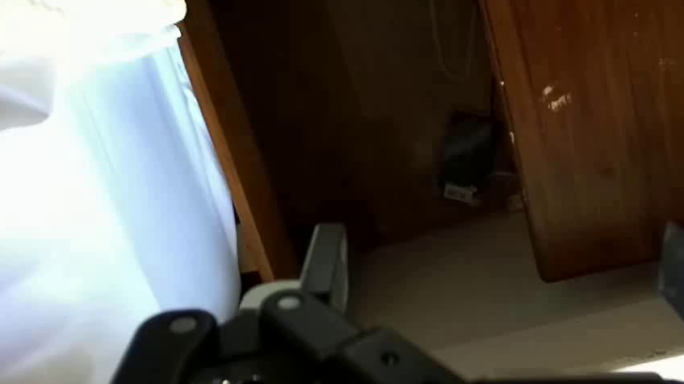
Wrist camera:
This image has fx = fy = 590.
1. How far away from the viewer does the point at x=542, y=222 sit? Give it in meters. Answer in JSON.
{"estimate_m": 0.735}
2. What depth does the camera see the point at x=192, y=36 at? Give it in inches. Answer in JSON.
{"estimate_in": 27.9}
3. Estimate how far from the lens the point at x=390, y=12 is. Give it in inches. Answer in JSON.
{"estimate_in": 41.2}
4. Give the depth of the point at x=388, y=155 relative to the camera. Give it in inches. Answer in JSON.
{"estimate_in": 44.6}
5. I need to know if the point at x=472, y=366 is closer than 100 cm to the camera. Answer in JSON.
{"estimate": true}
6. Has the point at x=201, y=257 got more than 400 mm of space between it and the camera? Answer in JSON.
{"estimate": true}
